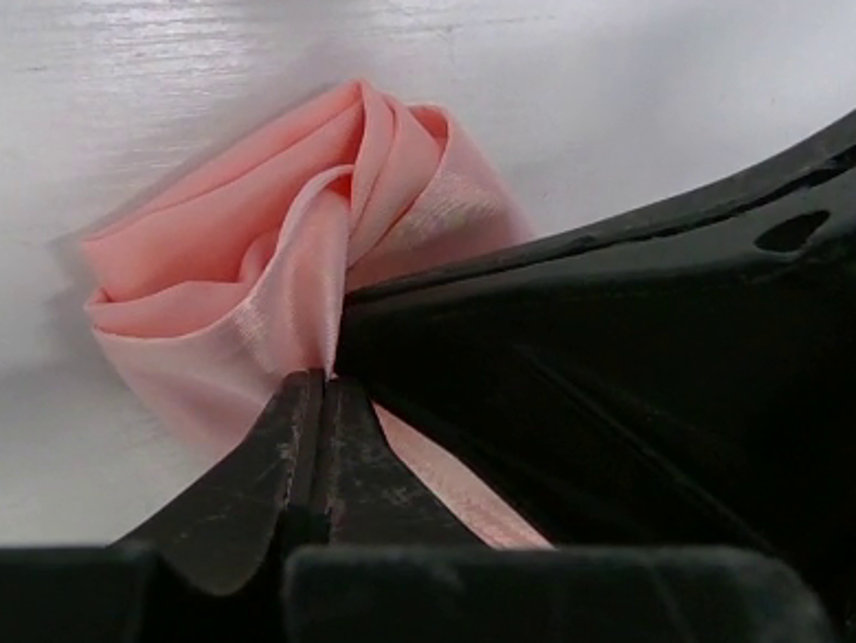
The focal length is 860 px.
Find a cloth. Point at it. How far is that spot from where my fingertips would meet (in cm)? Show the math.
Where the fingertips would meet: at (325, 391), depth ≈ 14.9 cm
Cloth: at (361, 187), depth ≈ 15.6 cm
Forward = object depth - fingertip depth = 15.6 - 14.9 = 0.7 cm
Right of the fingertips ≈ 0.6 cm
Down from the fingertips ≈ -3.6 cm
Distance = √(forward² + right² + down²) = √(0.7² + 0.6² + (-3.6)²) = 3.7 cm
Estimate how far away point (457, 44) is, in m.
0.195
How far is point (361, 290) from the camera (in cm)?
15.5
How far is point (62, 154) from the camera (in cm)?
16.0
